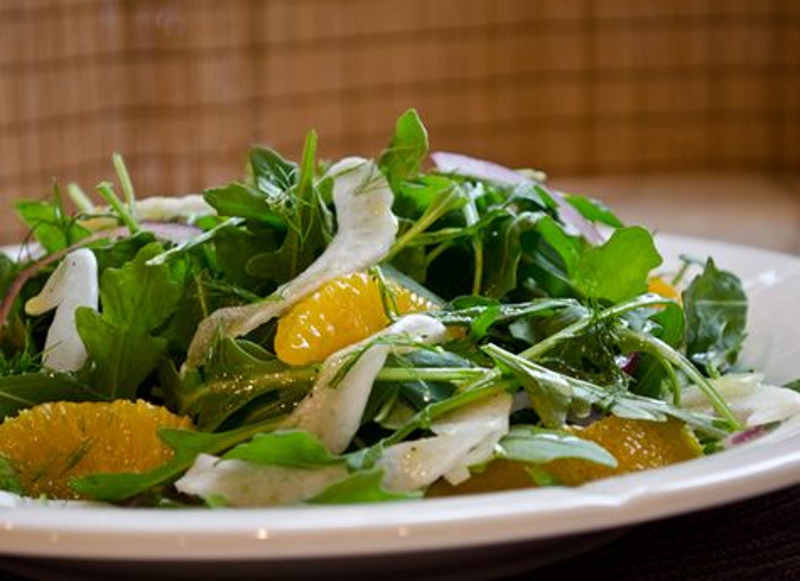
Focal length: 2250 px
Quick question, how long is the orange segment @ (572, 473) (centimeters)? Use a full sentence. In real life, the orange segment @ (572, 473) is about 6.9 cm long.
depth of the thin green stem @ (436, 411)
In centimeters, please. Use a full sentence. Relative to the camera, the thin green stem @ (436, 411) sits at a depth of 56.0 cm.
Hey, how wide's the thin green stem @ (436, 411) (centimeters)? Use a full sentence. Measured across, the thin green stem @ (436, 411) comes to 0.3 cm.
